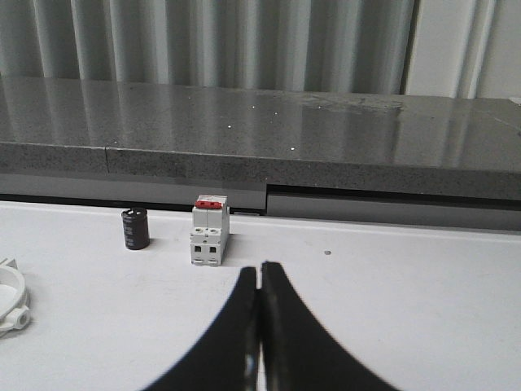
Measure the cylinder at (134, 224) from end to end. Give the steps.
True size ≈ 5.2 cm
Endpoints: (133, 207), (137, 249)
Apparent size = sqrt((137 - 133)^2 + (249 - 207)^2) = 42 px
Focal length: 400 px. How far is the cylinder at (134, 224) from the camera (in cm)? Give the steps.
Distance from the camera = focal length * true size / apparent size = 400 * 5.2 / 42 = 49.5 cm
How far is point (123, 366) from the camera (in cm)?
33.9
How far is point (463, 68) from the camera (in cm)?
100.5
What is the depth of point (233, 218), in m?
0.592
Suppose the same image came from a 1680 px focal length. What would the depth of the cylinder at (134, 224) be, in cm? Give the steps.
Distance from the camera = focal length * true size / apparent size = 1680 * 5.2 / 42 = 208.0 cm
